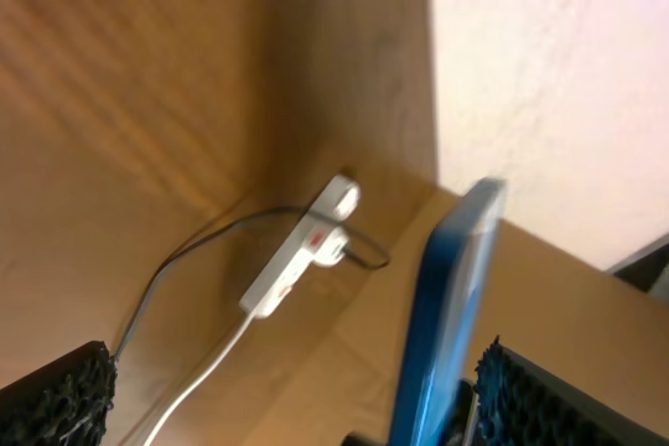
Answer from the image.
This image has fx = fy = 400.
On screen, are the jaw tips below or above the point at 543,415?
above
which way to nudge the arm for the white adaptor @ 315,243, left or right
right
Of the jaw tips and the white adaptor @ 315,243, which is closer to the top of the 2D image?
the white adaptor @ 315,243
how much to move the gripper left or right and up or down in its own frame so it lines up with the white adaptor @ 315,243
1.7 centimetres to the right; 15.8 centimetres down
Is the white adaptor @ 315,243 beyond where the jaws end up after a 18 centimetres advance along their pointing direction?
yes
